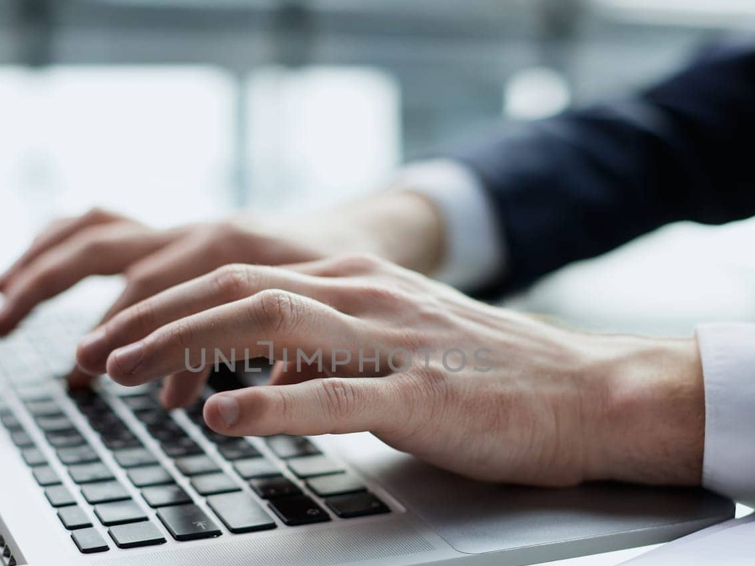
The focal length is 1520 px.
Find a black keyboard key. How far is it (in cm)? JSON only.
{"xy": [240, 513], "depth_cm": 49.2}
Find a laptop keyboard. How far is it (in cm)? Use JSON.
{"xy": [146, 453], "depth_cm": 54.5}
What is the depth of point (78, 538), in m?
0.472
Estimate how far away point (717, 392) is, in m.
0.520
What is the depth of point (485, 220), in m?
0.756
